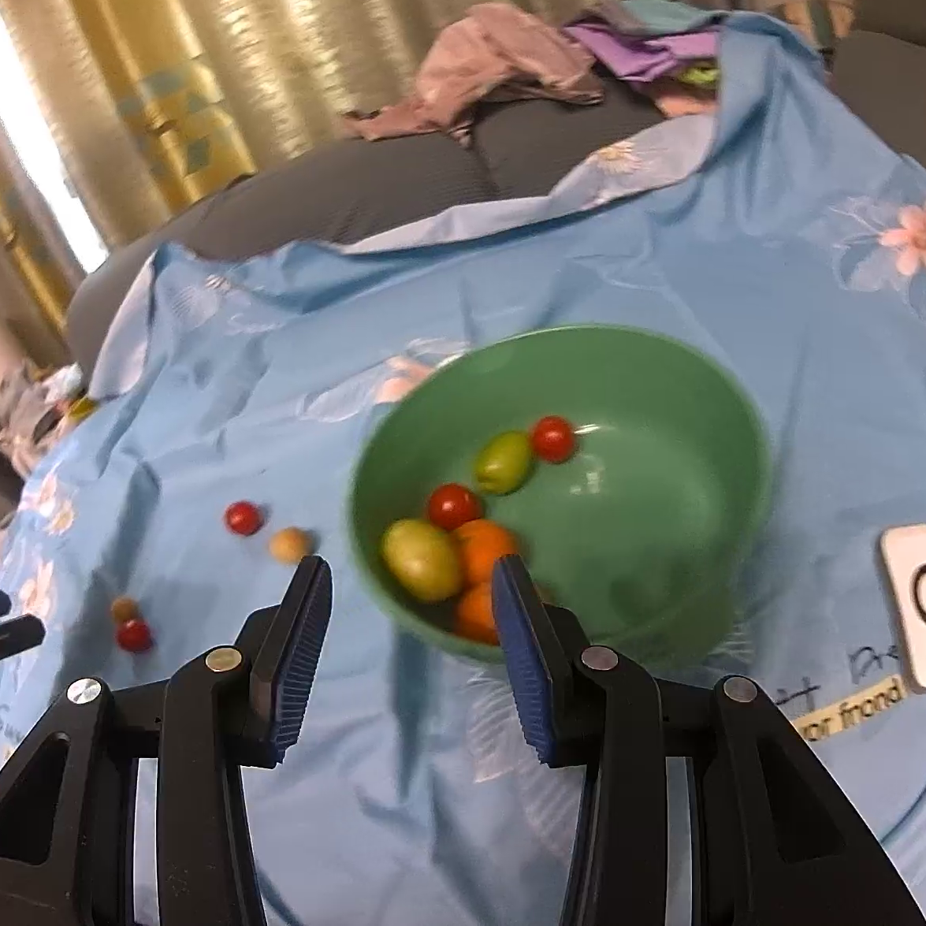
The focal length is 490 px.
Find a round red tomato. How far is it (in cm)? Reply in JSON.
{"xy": [450, 504], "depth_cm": 26.8}
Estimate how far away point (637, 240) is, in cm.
44.4
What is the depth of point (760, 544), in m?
0.209
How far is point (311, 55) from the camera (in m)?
0.781
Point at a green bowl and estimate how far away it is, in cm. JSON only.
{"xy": [634, 533], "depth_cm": 24.4}
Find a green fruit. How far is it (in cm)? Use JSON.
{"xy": [419, 554], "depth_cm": 21.8}
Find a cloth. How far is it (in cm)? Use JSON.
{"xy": [498, 52], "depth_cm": 47.4}
